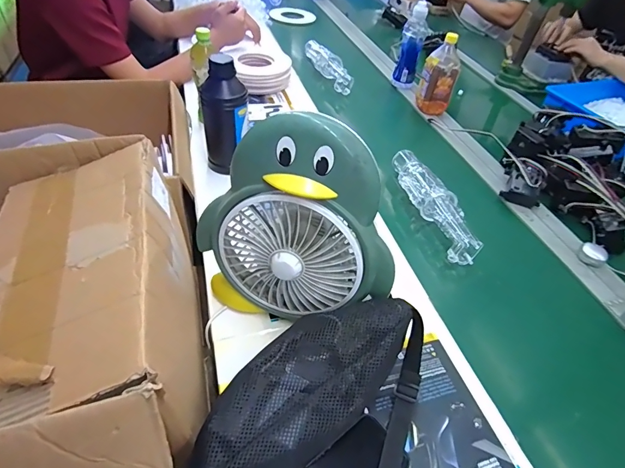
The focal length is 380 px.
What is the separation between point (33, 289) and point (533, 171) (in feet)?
2.970

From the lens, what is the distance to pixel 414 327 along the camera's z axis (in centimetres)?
48.1

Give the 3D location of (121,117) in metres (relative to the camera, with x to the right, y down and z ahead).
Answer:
(-0.490, -0.299, 0.991)

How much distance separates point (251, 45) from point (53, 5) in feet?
1.737

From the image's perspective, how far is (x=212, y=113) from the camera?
0.722 m

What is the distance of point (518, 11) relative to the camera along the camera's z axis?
1795mm

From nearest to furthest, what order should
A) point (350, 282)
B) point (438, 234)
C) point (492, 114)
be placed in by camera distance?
point (350, 282) → point (438, 234) → point (492, 114)

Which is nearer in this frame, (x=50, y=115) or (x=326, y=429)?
(x=326, y=429)

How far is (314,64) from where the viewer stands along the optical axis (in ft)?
3.958

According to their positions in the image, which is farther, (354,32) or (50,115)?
(354,32)

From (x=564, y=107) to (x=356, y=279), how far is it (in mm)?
946

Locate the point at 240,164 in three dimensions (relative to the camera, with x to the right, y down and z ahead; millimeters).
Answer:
(-82, -79, 434)

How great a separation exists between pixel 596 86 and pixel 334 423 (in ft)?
4.677

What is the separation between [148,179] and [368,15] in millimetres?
2169

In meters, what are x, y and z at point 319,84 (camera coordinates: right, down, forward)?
(0.023, -0.485, 1.234)

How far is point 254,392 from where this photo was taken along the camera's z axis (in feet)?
1.334

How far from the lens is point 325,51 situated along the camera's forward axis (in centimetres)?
123.0

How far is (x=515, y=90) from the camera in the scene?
1298mm

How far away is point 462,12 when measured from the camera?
196.5 centimetres

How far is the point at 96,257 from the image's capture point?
39.4 centimetres

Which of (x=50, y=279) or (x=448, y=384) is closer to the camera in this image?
(x=50, y=279)

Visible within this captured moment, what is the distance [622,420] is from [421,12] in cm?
106.5

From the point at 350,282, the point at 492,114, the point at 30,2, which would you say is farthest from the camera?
the point at 492,114
